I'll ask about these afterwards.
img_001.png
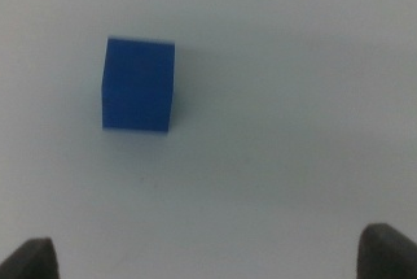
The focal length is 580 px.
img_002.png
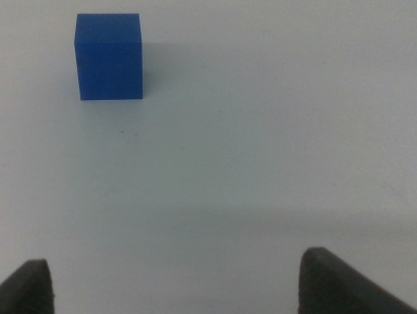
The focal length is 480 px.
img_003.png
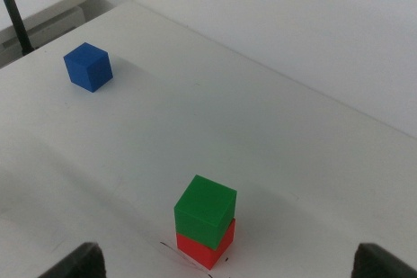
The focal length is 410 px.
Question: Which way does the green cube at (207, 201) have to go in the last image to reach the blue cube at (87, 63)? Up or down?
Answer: up

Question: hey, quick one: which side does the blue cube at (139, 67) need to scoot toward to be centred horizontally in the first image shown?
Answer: right

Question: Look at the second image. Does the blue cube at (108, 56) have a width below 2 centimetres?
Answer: No

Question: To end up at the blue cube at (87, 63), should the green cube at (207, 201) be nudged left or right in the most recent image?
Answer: left

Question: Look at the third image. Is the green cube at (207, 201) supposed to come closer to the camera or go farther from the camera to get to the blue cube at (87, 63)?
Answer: farther

